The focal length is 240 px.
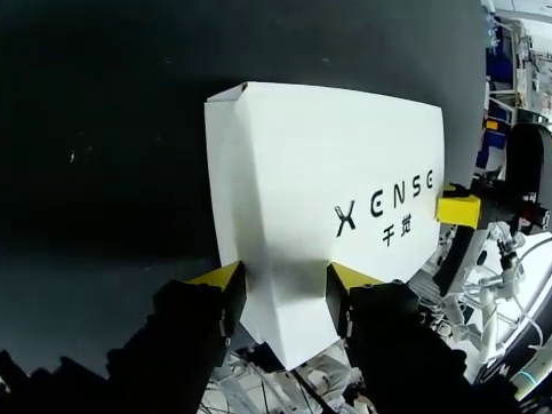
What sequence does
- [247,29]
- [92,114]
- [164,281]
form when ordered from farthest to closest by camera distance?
[164,281] → [247,29] → [92,114]

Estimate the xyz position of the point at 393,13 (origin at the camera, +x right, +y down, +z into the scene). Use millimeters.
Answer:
(106, -172, 146)

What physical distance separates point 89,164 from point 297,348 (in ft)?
0.450

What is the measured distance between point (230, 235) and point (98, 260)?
7.8cm

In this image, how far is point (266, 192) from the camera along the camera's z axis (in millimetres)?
87

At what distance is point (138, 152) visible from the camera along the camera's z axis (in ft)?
0.326

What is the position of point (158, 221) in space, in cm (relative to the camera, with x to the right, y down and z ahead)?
(-6.2, 0.9, 11.7)

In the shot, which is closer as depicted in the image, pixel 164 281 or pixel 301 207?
pixel 301 207

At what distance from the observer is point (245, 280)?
11.3cm

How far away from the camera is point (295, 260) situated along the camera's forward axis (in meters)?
0.101

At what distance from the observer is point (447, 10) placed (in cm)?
19.5

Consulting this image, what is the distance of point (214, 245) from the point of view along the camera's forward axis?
14.1cm

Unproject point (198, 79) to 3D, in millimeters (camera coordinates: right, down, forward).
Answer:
(-38, -60, 100)

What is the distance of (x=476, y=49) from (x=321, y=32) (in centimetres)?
49.0

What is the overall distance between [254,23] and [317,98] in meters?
0.061

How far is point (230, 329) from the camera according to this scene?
83 millimetres

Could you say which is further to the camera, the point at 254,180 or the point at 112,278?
the point at 112,278

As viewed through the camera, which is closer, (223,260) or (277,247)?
(277,247)

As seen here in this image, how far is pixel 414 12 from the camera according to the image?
15.9cm

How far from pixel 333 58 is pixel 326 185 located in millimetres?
95

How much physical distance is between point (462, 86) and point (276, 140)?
0.407 metres

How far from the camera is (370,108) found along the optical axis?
10.9cm

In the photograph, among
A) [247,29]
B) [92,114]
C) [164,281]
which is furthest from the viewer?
[164,281]
